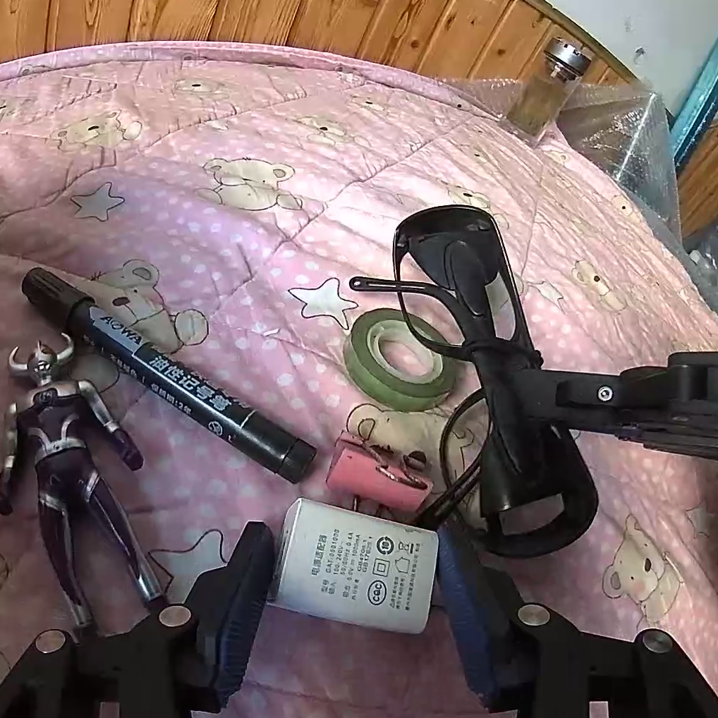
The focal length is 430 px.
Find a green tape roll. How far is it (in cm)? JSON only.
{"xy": [406, 392], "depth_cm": 16.8}
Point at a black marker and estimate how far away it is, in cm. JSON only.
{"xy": [61, 303], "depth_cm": 12.9}
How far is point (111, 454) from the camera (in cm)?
11.9
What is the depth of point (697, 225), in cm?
115.8
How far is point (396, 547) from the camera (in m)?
0.106
